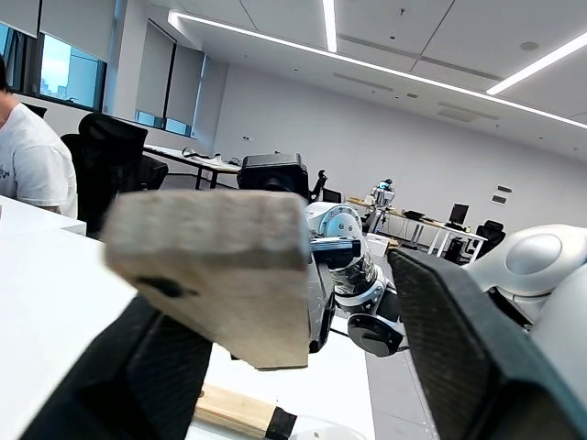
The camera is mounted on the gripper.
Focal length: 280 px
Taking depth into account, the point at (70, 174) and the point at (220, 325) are 1.155 m apart.
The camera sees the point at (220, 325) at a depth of 0.071 m.
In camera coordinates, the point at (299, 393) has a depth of 0.404 m.
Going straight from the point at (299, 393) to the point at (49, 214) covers 0.848 m.
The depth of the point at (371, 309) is 0.329 m.
